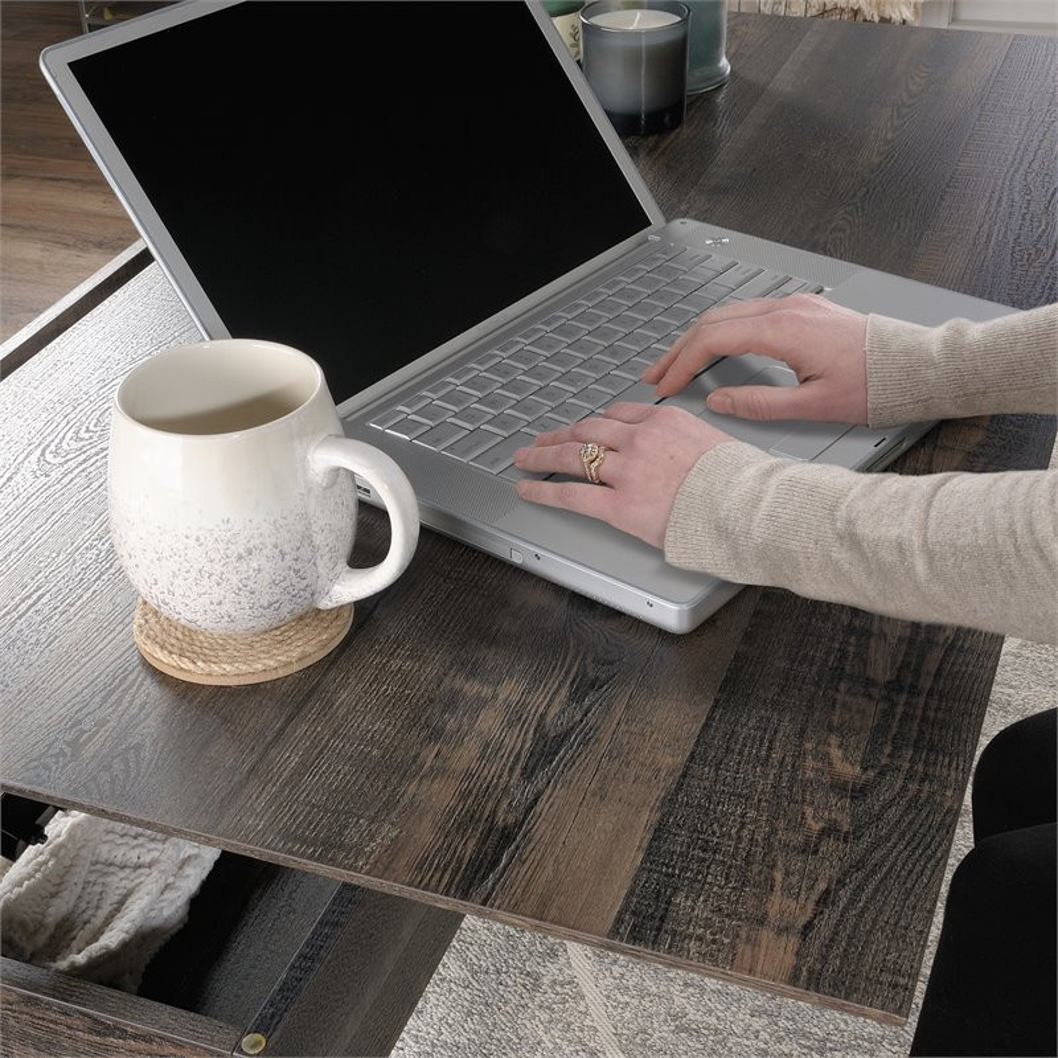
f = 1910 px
the white ceramic mug seen at (244, 488) how wide
Roughly is fine. Write numbers in words.
twelve centimetres

How long would the woven rope coaster seen at (238, 650) be if I held it up to a ruler? Roughly is fine. Write numbers in words.
nine centimetres

The white ceramic mug seen at (244, 488) to the candle in glass jar seen at (635, 19), how far? Roughly is fine. Write numbers in words.
sixty-seven centimetres

How far back from the lens is the white ceramic mug seen at (244, 488)? Roughly is fine. Write numbers in words.
eighty-three centimetres

Along the viewing direction, how far away is the candle in glass jar seen at (635, 19)? Roughly is fine. Write numbers in words.
one hundred thirty-six centimetres

